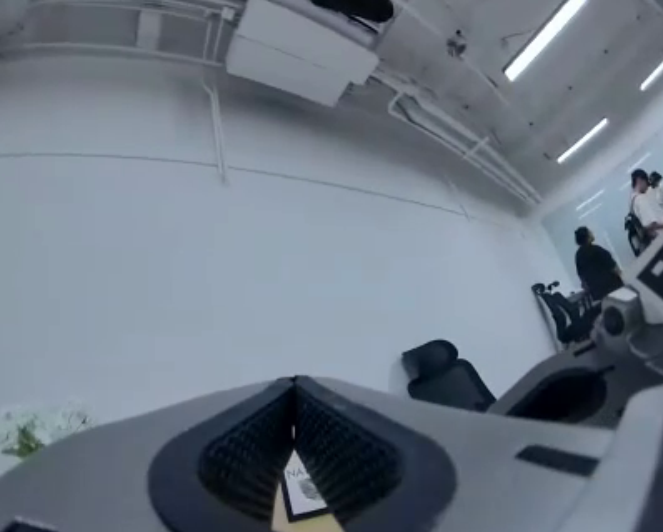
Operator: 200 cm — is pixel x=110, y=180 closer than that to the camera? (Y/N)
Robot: Y
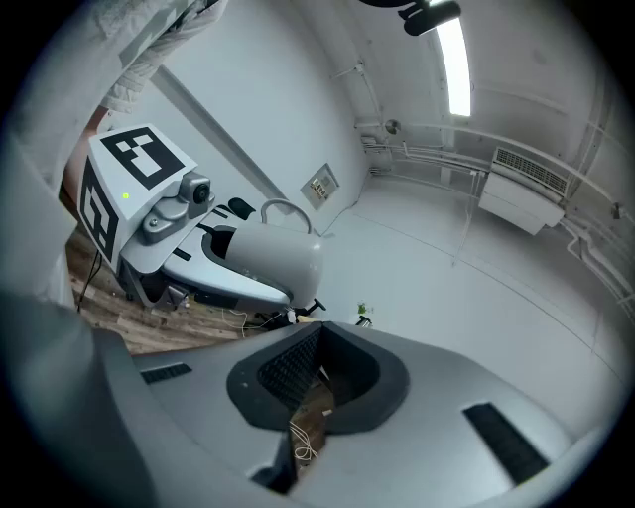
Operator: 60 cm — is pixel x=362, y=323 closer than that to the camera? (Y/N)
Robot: N
